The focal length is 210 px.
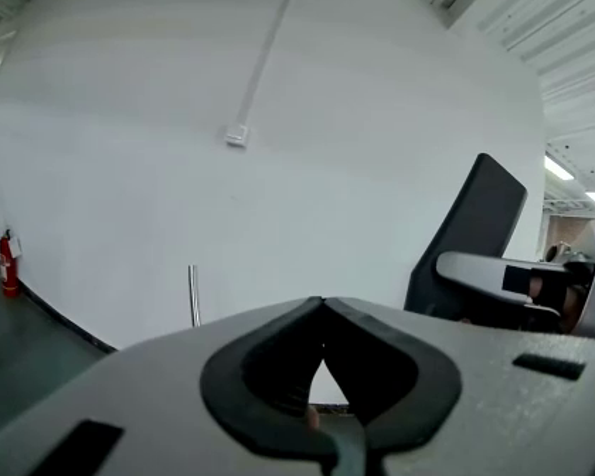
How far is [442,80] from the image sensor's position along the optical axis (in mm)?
812

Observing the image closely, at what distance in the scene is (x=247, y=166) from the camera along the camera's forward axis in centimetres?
87.6

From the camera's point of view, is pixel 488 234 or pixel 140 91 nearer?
pixel 488 234

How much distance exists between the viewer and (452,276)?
0.142 m

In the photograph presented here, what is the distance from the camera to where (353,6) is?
2.391 ft

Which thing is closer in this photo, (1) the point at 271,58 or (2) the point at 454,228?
(2) the point at 454,228

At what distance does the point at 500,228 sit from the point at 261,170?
85.8 centimetres

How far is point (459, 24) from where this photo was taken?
67.8 cm

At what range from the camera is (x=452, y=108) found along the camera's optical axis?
0.842 m

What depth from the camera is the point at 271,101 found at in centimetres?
82.8

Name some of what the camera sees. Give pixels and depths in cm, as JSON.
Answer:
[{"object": "thin pole", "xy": [193, 295], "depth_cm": 68.7}]

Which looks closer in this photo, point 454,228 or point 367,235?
point 454,228

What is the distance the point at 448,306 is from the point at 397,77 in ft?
3.775

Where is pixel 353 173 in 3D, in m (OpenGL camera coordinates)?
(0.247, 0.283, -0.892)

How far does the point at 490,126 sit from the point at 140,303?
7.117 feet

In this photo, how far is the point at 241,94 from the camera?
2.683 ft

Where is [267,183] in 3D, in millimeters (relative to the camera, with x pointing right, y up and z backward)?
(-133, 230, -890)

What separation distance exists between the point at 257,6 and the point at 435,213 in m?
1.454
